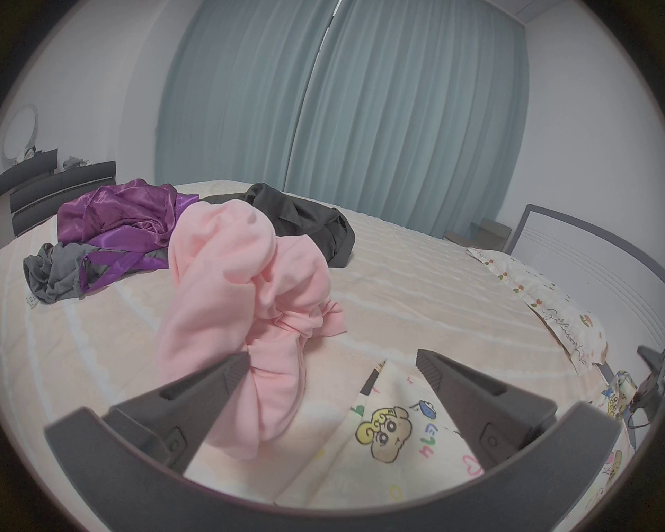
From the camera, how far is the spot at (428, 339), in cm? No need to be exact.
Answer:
21 cm.
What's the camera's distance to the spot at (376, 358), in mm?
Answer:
166 mm.
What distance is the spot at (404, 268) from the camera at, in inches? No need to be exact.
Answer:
16 in.
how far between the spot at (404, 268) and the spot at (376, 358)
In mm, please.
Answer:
277 mm.
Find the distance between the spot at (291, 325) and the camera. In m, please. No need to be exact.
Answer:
0.11 m.
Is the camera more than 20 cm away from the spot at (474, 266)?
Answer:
Yes.
